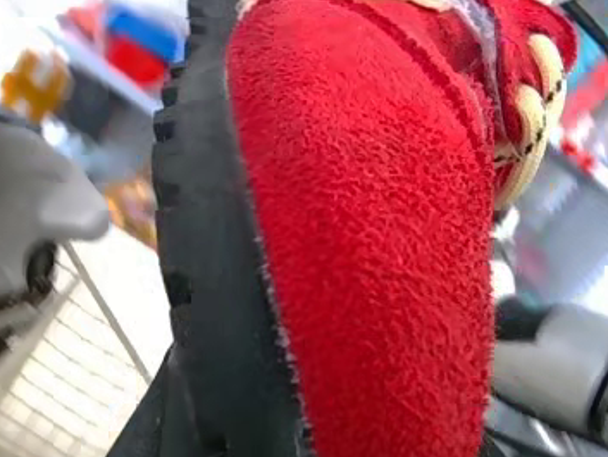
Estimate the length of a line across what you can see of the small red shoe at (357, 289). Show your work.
Actual span ≈ 3.2 cm
Edges: (161, 242), (491, 322)
Span in the image = √((491 - 161)² + (322 - 242)²) = 340 px
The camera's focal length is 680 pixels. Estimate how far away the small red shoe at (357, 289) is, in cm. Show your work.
Depth = focal length × actual span / span in the image = 680 × 3.2 / 340 = 6.4 cm
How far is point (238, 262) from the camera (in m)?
0.061
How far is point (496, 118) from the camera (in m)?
0.092
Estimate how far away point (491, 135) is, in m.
0.089
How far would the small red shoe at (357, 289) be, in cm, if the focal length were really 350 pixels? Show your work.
Depth = focal length × actual span / span in the image = 350 × 3.2 / 340 = 3.3 cm
